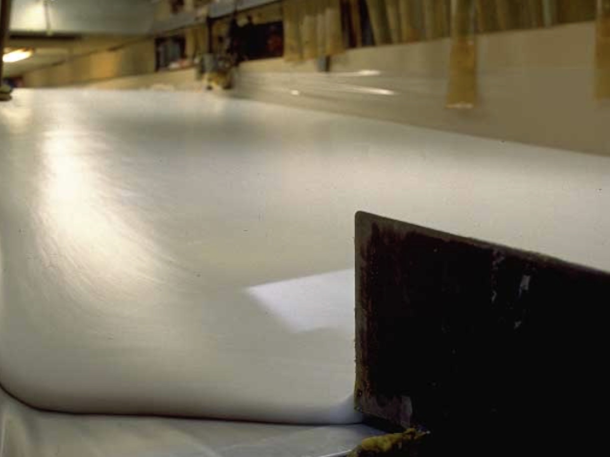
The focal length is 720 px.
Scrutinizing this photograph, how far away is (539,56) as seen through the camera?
236 cm

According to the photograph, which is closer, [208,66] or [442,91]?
[442,91]

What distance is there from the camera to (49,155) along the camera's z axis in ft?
6.31

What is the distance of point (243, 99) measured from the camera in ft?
15.5

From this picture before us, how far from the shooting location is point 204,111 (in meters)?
3.63

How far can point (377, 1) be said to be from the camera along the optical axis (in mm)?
3353

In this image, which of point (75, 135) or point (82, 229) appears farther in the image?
point (75, 135)

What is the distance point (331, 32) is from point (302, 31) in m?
0.45

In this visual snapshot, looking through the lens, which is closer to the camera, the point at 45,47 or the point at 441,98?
the point at 441,98

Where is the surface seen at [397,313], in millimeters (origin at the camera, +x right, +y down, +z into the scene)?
(72, 67, 562)

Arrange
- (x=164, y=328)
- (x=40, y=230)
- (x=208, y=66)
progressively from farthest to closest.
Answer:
(x=208, y=66)
(x=40, y=230)
(x=164, y=328)

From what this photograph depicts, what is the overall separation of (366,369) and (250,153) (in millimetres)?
1463

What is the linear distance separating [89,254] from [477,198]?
72cm

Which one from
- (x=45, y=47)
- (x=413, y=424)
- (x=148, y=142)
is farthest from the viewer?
(x=45, y=47)

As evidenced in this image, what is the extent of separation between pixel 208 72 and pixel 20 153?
3.46 m

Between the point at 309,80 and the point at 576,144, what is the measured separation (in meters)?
1.92

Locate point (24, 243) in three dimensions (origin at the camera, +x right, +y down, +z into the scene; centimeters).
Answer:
(-41, 2, 105)

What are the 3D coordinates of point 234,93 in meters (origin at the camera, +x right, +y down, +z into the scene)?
(-0.50, -0.95, 5.05)

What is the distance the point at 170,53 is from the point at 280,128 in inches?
169

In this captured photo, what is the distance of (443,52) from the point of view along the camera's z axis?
2825mm

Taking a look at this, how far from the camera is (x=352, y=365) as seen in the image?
0.70 m

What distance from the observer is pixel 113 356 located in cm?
70

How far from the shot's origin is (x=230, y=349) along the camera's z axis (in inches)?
28.7
